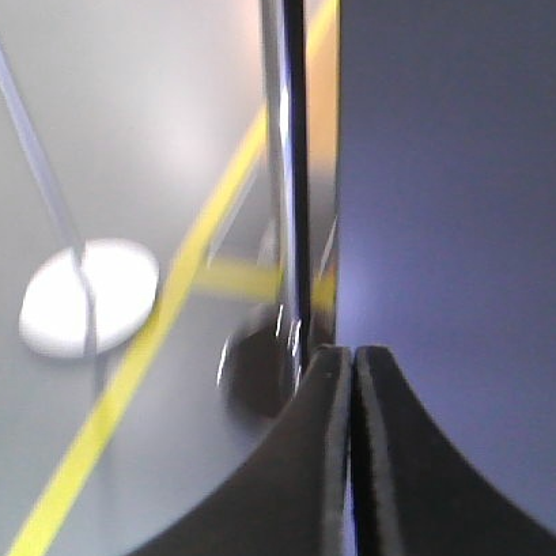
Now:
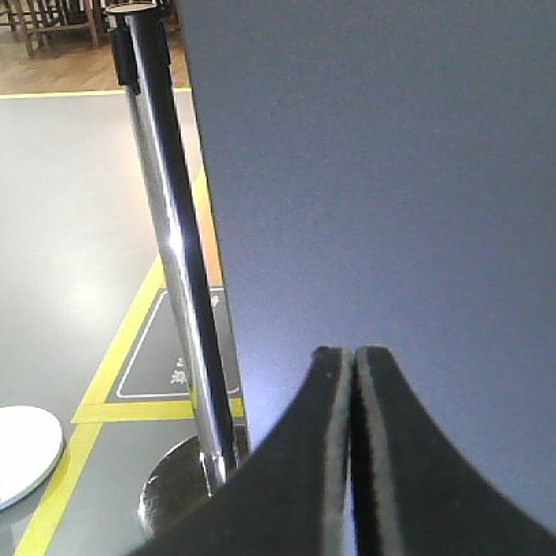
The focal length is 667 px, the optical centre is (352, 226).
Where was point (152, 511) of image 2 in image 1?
[230, 376]
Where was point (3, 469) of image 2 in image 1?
[102, 313]
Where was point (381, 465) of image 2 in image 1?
on the gripper
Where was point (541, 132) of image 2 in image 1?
out of view
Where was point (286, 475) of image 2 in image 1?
on the gripper
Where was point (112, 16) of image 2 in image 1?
out of view
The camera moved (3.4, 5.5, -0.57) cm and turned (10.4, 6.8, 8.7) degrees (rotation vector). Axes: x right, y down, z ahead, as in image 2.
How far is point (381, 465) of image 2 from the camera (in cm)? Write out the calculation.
Match in image 1: it moves with the camera, so can't triangulate
Depth by eye ≈ 8.0 cm
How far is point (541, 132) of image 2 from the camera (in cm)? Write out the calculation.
Match in image 1: out of view, so can't triangulate
Depth by eye ≈ 48.0 cm
